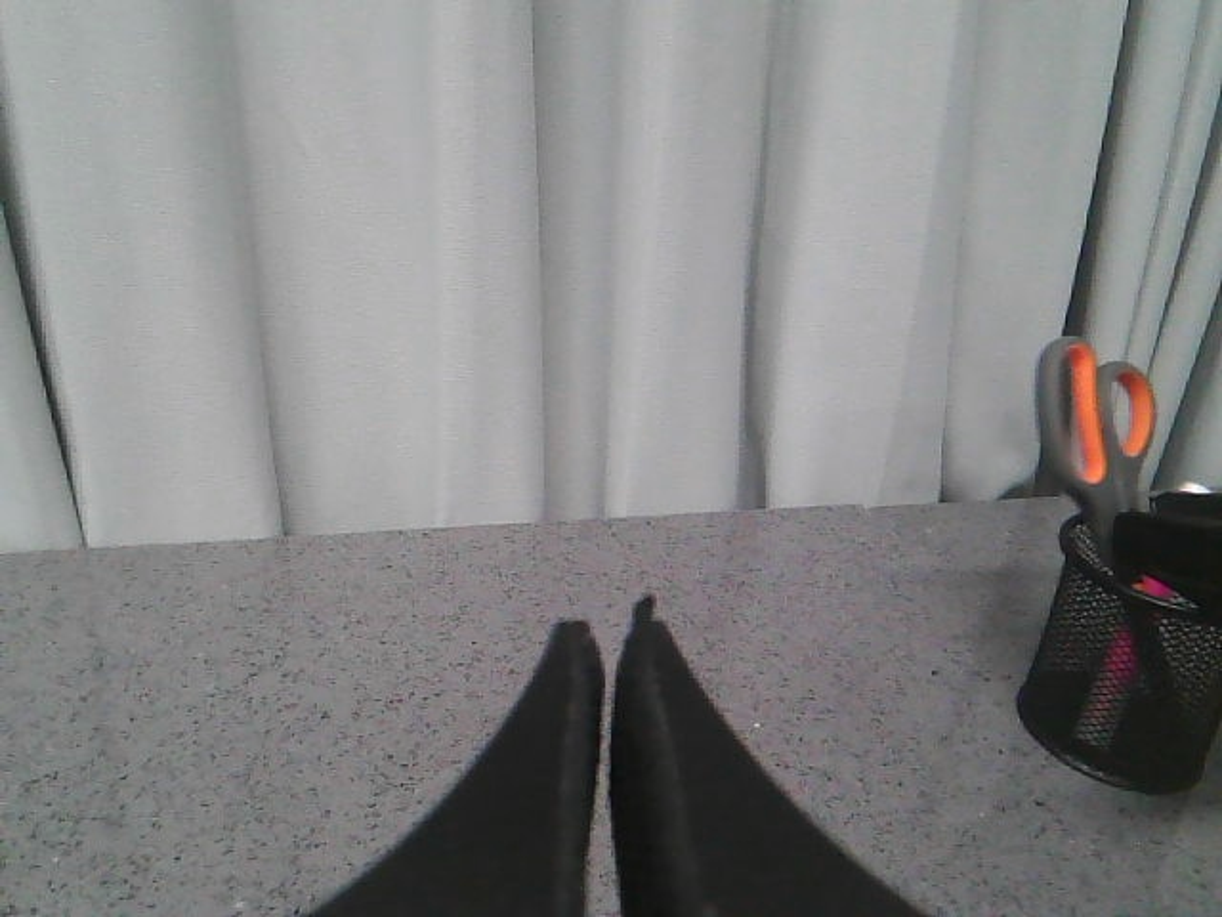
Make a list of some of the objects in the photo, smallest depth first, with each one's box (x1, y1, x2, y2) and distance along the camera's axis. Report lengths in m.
black mesh pen holder: [1018, 516, 1222, 793], 0.404 m
gray and orange scissors: [1037, 336, 1155, 564], 0.408 m
white curtain: [0, 0, 1222, 550], 0.531 m

